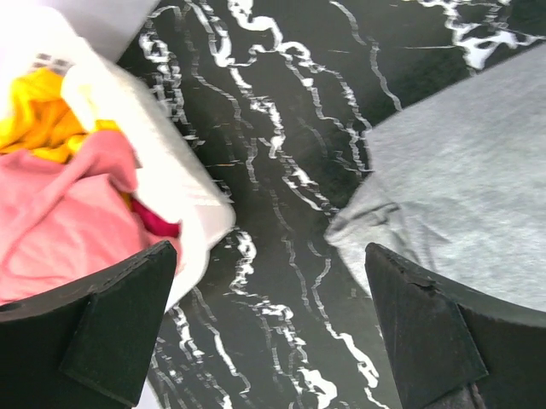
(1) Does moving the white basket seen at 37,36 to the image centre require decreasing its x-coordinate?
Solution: no
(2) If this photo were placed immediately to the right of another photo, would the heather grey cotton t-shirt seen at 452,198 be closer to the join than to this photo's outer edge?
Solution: no
